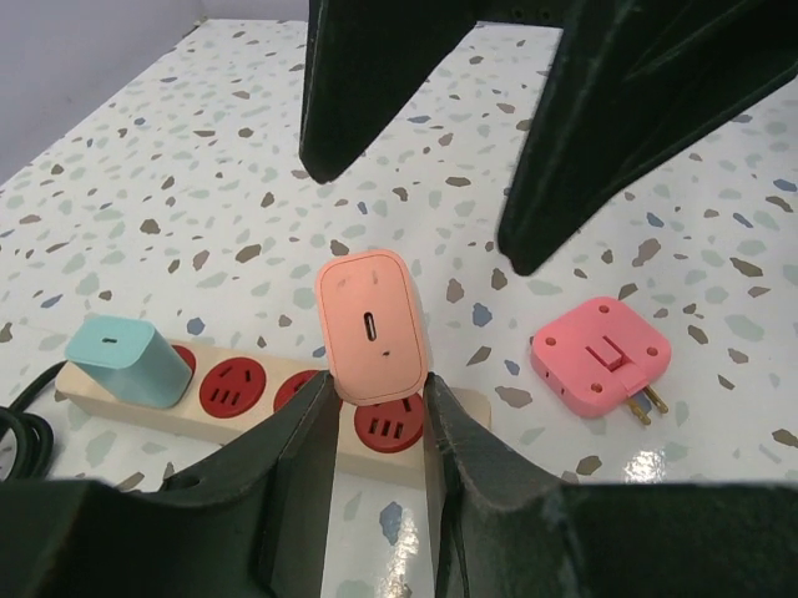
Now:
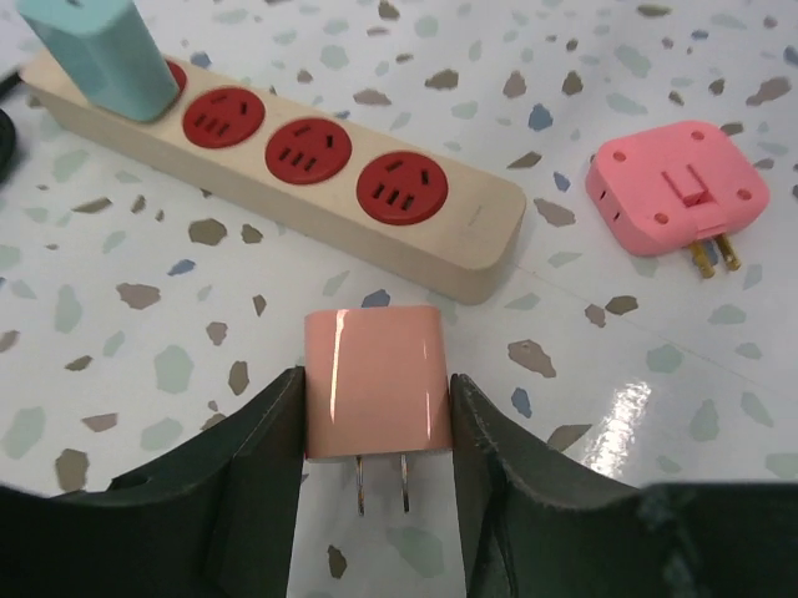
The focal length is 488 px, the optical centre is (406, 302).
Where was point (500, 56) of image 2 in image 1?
[437, 268]
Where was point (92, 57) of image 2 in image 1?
[128, 378]
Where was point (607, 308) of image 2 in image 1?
[578, 471]
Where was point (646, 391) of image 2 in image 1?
hidden
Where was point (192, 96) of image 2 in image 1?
[203, 374]
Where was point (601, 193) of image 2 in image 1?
[546, 373]
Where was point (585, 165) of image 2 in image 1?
[527, 347]
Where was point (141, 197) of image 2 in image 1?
[169, 464]
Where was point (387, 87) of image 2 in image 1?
hidden
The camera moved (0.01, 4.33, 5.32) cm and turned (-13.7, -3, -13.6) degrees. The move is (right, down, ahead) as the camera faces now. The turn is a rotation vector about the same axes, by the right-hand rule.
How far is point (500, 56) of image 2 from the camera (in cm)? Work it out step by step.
Match in image 1: (437, 268)
Lens distortion: small
Without the rotation = (437, 268) rotated by (13.7, 3, 13.6) degrees = (486, 159)
Shift in y = 159 - 56 = 103 px
Pixels from centre = 159 - 302 = -143 px
Depth = (focal length · move down - pixels from centre · move ahead) / shift = (488 · 4.33 - (-143) · 5.32) / 103 = (2113.04 - (-760.76)) / 103 = 2873.8 / 103 = 27.9 cm
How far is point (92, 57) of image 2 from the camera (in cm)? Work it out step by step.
Match in image 1: (128, 378)
Lens distortion: small
Without the rotation = (128, 378) rotated by (13.7, 3, 13.6) degrees = (163, 198)
Shift in y = 198 - 57 = 141 px
Pixels from centre = 198 - 302 = -104 px
Depth = (focal length · move down - pixels from centre · move ahead) / shift = (488 · 4.33 - (-104) · 5.32) / 141 = (2113.04 - (-553.28)) / 141 = 2666.32 / 141 = 18.9 cm
